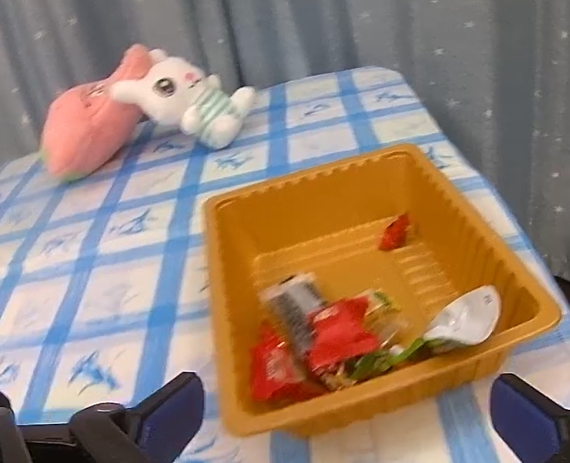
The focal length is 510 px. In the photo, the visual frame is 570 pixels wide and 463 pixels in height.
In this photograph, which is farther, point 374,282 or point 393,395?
point 374,282

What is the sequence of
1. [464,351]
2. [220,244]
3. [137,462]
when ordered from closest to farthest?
[137,462] < [464,351] < [220,244]

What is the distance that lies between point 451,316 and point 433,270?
0.136 metres

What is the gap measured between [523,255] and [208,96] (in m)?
0.466

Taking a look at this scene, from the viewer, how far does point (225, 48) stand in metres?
0.888

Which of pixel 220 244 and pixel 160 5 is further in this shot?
pixel 160 5

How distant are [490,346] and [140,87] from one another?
564 millimetres

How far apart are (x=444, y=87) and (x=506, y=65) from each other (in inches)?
5.52

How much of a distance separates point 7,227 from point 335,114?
20.20 inches

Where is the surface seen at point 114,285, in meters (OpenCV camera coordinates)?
(-0.178, 0.054, 0.516)

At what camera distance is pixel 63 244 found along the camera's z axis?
606mm

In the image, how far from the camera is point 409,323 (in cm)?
38.5

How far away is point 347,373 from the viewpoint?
329 millimetres

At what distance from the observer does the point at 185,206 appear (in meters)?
0.610

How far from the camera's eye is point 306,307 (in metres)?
0.393

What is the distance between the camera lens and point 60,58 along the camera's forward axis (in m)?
0.898

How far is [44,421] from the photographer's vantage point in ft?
1.270

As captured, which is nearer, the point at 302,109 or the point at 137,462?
the point at 137,462

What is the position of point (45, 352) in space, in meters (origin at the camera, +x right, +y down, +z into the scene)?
(-0.237, 0.113, 0.457)

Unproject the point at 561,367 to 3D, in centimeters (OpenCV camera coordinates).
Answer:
(18.8, 9.3, 31.0)

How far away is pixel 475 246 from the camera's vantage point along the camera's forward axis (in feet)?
1.180

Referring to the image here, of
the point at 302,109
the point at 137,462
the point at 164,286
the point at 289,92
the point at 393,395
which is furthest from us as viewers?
the point at 289,92

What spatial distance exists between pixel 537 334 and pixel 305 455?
165 millimetres
